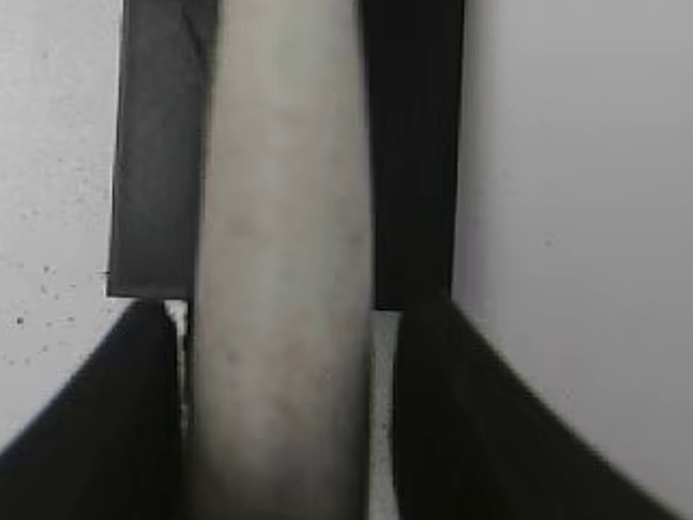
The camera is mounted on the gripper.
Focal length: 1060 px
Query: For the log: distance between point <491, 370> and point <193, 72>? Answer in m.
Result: 0.153m
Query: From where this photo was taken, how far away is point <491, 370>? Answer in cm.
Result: 10.1cm
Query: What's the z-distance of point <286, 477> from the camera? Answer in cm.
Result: 10.0cm
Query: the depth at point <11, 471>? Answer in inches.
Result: 3.3in
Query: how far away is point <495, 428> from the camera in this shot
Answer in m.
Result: 0.091m
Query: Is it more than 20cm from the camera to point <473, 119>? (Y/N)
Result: Y
